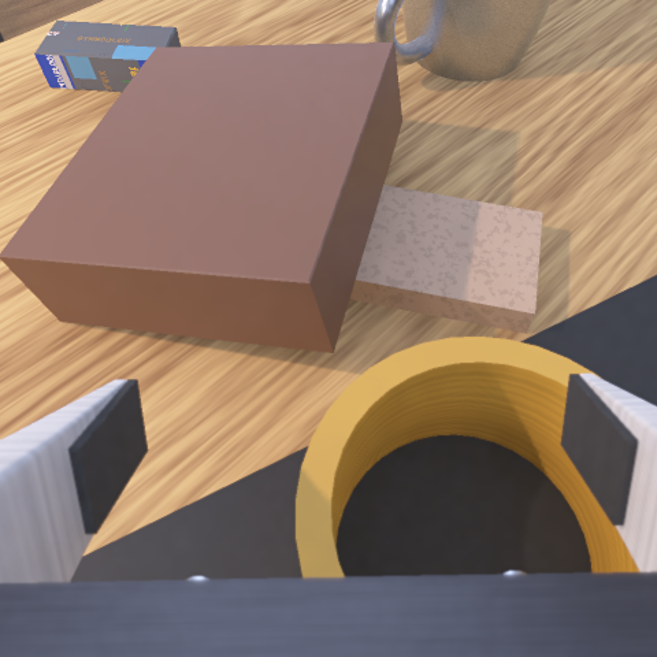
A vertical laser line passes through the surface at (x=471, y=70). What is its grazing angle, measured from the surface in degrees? about 15°
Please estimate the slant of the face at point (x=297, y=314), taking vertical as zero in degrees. about 0°
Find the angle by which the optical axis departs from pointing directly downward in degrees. about 34°
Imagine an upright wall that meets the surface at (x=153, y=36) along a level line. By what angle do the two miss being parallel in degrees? about 90°
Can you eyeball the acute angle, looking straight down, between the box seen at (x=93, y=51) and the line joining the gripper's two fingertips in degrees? about 5°
